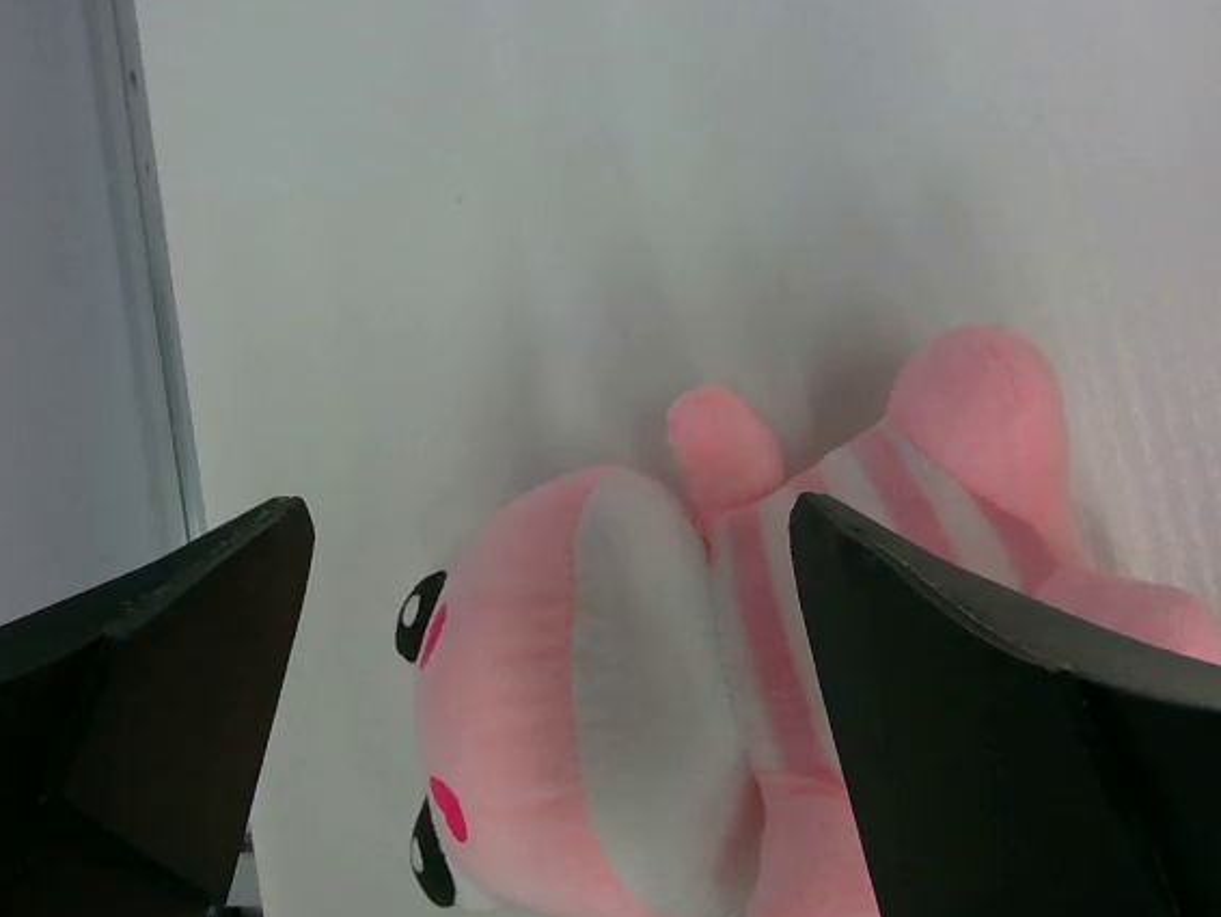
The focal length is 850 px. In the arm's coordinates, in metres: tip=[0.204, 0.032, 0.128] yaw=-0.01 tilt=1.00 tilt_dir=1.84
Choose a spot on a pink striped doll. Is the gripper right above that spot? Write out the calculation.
Pink striped doll: at (628, 743)
Going straight down, the gripper lands at: (652, 504)
Error right in the image ≈ 0.002 m
Error up in the image ≈ -0.049 m
Image right, in the arm's axes = (cos(yaw), sin(yaw)) = (cos(-0.01), sin(-0.01)) = (1.000, -0.010)
Image up, in the arm's axes = (-sin(yaw), cos(yaw)) = (0.010, 1.000)
Move = error right * image right + error up * image up = 0.002 * (1.000, -0.010) + (-0.049) * (0.010, 1.000) = (0.002, -0.049) m
New position = tip + move = (0.204, 0.032) + (0.002, -0.049) = (0.206, -0.017) m
Distance to move = sqrt(0.002^2 + (-0.049)^2) = 0.049 m
Lined up (within 0.02 m)? 0.049 >= 0.02, so no
